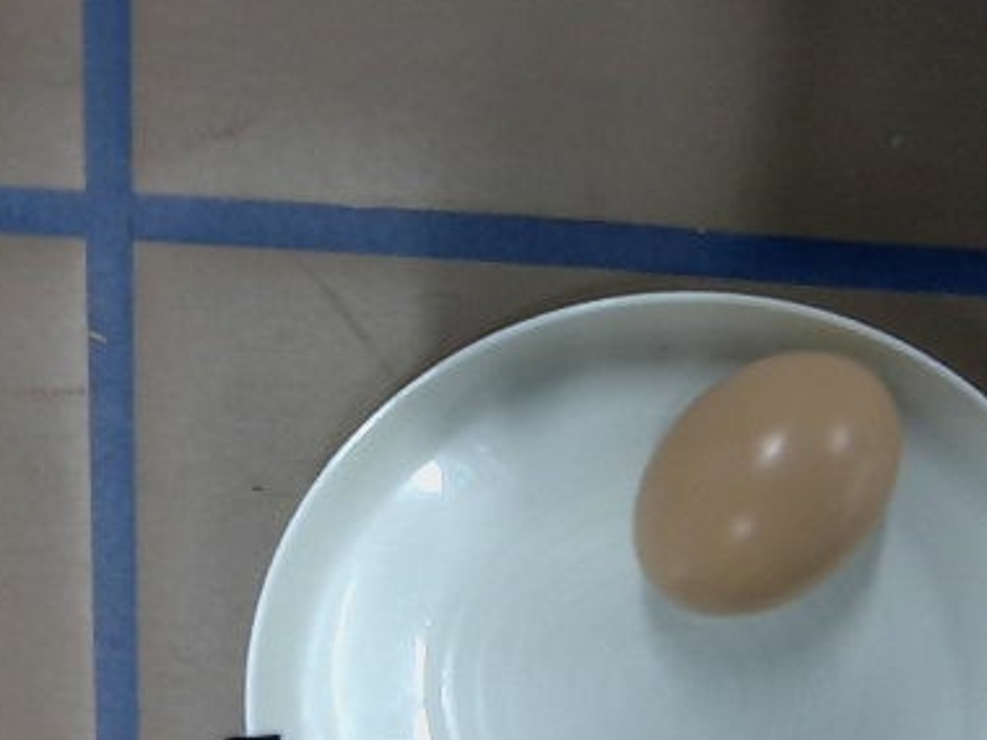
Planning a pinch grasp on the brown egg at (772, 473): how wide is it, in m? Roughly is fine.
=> 0.06
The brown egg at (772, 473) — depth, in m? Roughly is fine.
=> 0.23
